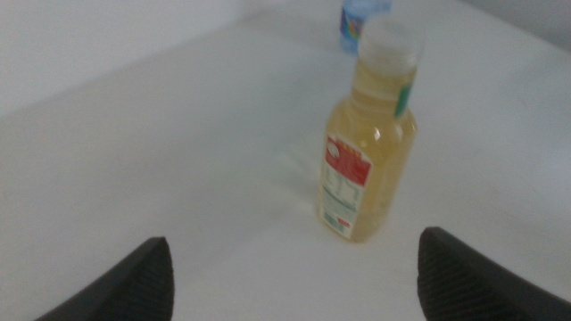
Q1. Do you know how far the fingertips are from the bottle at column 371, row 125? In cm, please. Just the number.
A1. 18.3

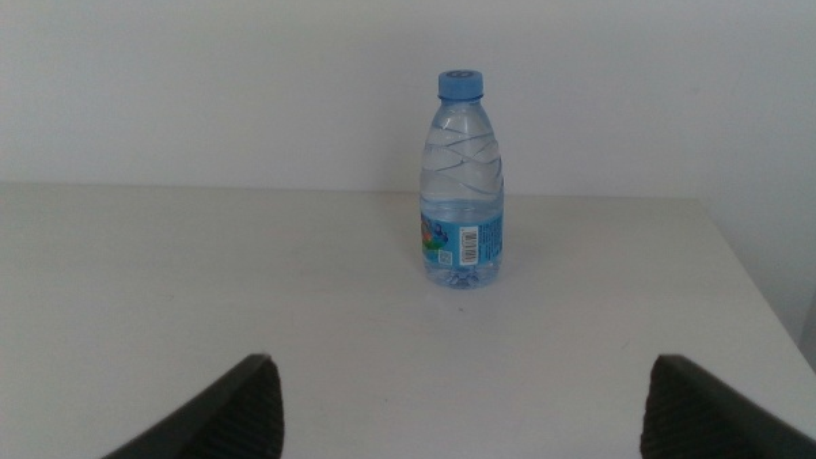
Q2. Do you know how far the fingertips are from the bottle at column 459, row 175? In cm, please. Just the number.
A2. 34.1

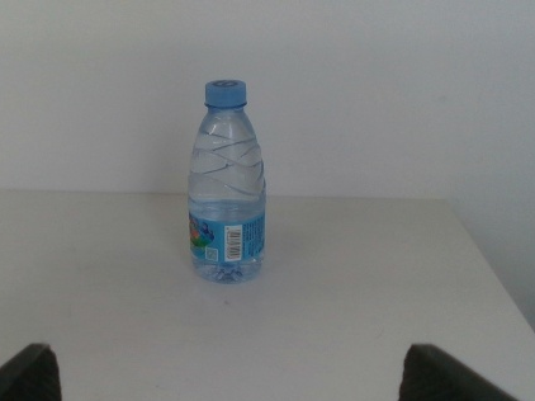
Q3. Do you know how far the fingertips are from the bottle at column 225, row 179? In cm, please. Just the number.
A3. 34.3

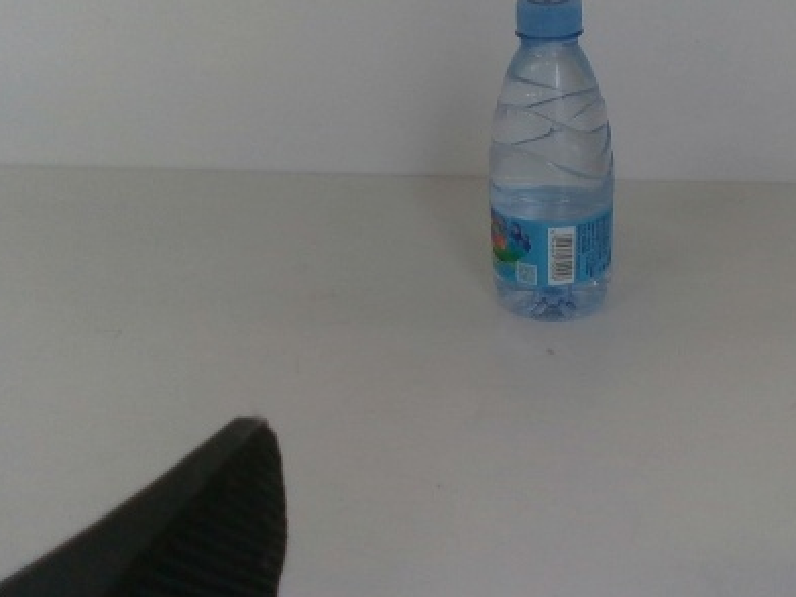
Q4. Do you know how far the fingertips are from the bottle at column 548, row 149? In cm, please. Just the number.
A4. 34.2

